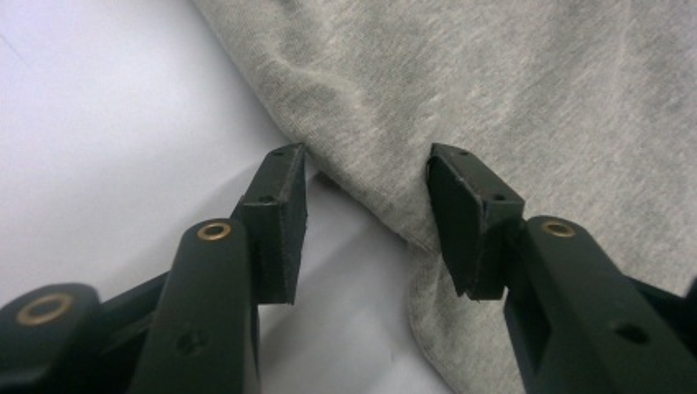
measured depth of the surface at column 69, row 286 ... 6 centimetres
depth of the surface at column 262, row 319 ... 10 centimetres
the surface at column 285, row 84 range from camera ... 10 centimetres
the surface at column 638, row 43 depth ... 16 centimetres
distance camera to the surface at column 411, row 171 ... 11 centimetres
